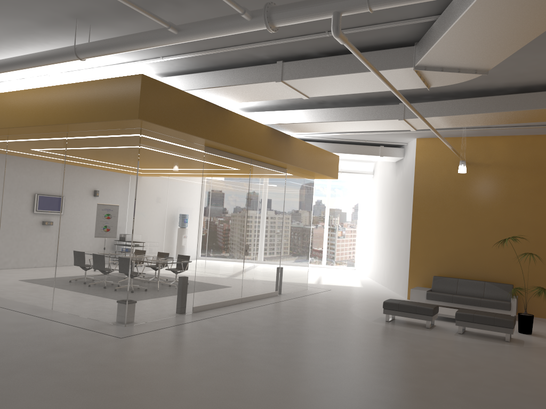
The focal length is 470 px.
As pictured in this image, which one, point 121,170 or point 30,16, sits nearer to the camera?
point 30,16

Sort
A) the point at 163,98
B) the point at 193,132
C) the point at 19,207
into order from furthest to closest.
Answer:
the point at 19,207 > the point at 193,132 > the point at 163,98

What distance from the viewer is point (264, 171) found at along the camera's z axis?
37.3ft

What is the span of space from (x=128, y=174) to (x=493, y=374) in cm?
629

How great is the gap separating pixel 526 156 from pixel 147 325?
32.4 feet

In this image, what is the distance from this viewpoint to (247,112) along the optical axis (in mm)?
11469

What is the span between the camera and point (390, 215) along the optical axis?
1562cm

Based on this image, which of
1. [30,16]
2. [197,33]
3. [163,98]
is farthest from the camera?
[163,98]

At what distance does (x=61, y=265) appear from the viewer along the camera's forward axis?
28.2 feet

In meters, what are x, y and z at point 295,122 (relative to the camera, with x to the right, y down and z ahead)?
(0.49, -1.78, 10.21)

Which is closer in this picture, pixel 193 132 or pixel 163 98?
pixel 163 98

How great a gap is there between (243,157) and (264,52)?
3493 mm

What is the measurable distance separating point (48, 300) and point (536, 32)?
8.66 metres

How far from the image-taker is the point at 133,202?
7.80 metres

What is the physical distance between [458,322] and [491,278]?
3738mm

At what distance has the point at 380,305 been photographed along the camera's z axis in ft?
38.2

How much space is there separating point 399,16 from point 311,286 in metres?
9.95

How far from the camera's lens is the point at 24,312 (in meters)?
8.28

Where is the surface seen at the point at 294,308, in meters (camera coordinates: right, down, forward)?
(0.48, 2.31, 10.53)

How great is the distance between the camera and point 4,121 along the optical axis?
888 centimetres

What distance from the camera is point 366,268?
18.9 meters

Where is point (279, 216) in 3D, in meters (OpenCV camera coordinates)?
(0.17, 0.31, 12.10)

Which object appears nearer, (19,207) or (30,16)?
(30,16)
